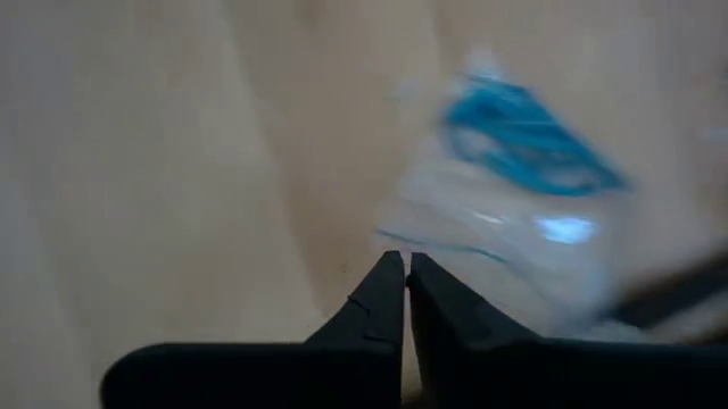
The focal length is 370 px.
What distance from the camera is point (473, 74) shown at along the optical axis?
24.9 centimetres

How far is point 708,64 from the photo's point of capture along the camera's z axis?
0.955 ft

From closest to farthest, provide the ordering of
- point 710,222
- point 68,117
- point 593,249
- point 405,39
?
point 68,117
point 405,39
point 593,249
point 710,222

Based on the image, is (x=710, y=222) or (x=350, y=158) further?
(x=710, y=222)

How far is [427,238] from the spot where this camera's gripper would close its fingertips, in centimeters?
13.3

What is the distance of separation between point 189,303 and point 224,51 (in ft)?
0.484

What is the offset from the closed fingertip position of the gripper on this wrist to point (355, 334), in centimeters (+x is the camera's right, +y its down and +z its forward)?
(-1.2, 0.3, -4.9)

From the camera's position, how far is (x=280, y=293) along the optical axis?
0.219 metres

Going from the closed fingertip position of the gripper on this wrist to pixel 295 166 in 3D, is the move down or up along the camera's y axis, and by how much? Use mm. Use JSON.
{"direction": "up", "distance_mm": 42}

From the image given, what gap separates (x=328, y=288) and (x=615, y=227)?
0.700 ft

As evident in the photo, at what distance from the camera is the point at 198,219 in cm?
21.1

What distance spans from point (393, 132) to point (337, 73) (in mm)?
50

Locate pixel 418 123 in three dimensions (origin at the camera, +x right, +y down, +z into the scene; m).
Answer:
(0.033, -0.054, 0.240)

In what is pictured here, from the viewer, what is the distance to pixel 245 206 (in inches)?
8.52

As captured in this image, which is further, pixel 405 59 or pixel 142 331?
pixel 405 59

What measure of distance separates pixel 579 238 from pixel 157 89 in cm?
29.0

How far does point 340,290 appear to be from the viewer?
8.93 inches

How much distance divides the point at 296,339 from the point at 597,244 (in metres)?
0.220

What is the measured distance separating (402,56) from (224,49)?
0.109 meters

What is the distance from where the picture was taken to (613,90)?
0.272 meters

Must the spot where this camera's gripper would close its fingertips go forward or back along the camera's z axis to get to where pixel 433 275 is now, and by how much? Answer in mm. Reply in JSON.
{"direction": "back", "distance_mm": 22}

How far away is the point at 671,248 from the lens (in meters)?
0.279

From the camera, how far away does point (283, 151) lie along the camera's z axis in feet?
0.727

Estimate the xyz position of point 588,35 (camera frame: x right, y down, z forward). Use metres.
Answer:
(0.162, -0.125, 0.269)

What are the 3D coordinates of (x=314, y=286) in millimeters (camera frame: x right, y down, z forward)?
(-32, 49, 224)

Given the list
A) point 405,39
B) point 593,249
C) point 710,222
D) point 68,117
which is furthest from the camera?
point 710,222

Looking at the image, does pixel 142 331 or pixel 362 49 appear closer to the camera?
pixel 142 331
